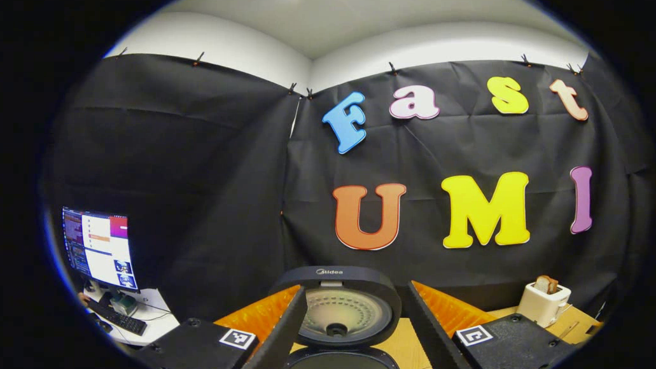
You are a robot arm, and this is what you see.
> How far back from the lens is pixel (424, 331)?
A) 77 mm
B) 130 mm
A) 77 mm
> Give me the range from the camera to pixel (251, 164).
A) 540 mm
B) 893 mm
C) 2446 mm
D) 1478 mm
B) 893 mm
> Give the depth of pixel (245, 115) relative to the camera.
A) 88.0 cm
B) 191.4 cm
A) 88.0 cm
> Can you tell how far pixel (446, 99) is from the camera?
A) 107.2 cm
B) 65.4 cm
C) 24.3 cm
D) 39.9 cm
B) 65.4 cm
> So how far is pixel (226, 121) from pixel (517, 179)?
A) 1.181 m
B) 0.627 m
A) 1.181 m
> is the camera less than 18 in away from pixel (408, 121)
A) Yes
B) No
B) No
